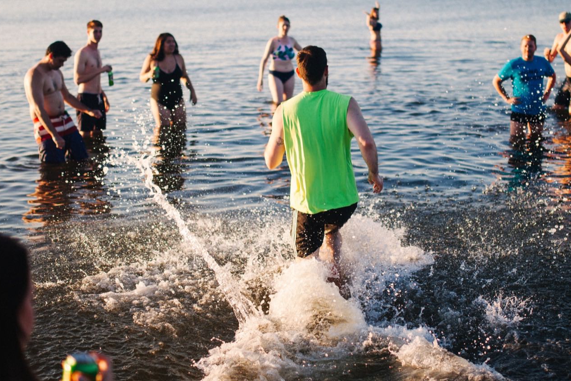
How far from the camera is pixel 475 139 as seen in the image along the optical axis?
533 inches

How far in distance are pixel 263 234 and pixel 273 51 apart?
24.3ft

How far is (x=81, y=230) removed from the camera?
29.8ft

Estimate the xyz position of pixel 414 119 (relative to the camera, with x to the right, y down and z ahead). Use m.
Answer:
(2.92, -1.60, 15.59)

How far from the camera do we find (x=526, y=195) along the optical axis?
32.6ft

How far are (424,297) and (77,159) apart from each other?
712 cm

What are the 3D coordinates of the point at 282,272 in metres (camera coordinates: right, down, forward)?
(-0.03, 0.86, 7.42)

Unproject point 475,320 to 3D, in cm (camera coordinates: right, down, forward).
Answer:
(172, 117, 631)

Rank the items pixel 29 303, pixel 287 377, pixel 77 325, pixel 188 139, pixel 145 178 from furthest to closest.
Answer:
1. pixel 188 139
2. pixel 145 178
3. pixel 77 325
4. pixel 287 377
5. pixel 29 303

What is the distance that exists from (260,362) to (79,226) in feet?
14.5

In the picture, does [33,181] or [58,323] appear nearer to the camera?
[58,323]

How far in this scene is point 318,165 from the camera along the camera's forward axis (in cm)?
570

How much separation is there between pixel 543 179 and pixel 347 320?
19.1 ft

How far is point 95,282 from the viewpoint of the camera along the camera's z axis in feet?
24.3

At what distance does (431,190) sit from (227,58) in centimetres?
1939

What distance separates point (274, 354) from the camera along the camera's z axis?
581cm

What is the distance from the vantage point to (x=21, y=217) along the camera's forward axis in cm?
975

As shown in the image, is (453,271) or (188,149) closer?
(453,271)

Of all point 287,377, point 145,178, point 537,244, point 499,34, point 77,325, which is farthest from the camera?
point 499,34

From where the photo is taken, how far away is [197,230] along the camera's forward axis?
8.89 meters

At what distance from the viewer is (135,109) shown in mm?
18097

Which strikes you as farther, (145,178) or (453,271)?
(145,178)

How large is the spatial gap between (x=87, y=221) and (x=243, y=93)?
427 inches
